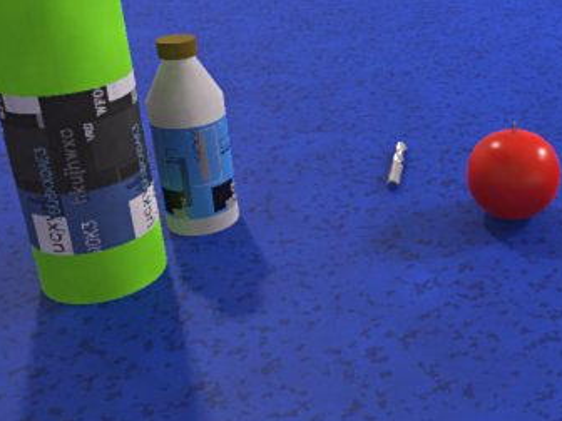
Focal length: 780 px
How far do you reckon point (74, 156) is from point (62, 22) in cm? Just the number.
8.8
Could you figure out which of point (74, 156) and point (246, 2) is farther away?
point (246, 2)
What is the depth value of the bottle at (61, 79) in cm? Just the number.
52.5
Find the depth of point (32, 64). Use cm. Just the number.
52.0
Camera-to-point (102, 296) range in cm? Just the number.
59.6
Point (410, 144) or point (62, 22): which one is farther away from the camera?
point (410, 144)
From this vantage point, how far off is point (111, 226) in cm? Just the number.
57.6
